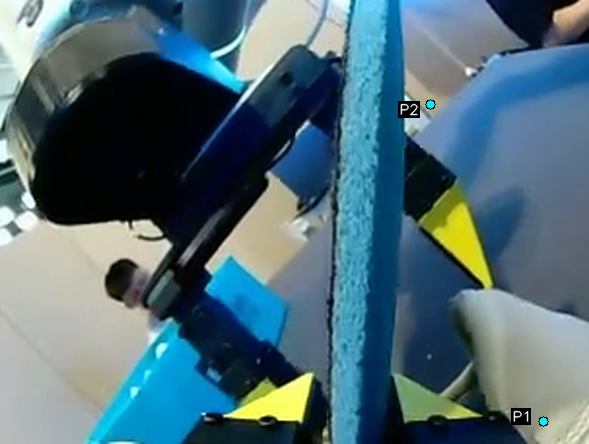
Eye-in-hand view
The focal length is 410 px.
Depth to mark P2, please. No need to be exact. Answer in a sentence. I'd estimate 217 cm.
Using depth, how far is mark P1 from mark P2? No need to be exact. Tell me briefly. approx 233 cm
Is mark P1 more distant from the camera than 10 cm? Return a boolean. false
